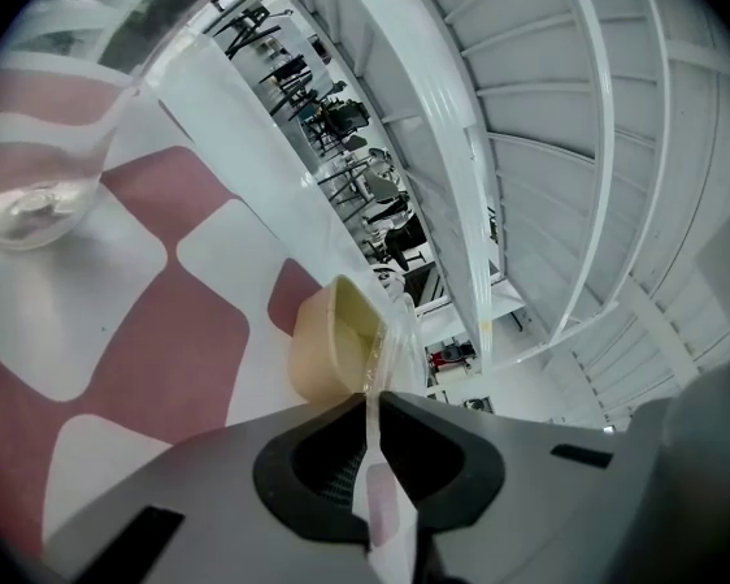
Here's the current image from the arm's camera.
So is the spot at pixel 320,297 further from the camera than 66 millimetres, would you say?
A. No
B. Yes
B. Yes
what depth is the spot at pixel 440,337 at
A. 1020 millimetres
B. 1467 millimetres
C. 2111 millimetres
B. 1467 millimetres
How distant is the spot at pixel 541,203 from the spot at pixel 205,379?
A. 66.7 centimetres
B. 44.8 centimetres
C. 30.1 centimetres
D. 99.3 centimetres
D. 99.3 centimetres
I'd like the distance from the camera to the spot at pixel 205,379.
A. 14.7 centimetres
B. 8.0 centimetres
B. 8.0 centimetres
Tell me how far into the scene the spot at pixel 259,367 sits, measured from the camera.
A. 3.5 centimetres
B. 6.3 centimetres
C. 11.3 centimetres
C. 11.3 centimetres
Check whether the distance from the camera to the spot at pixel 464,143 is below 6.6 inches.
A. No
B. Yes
A. No
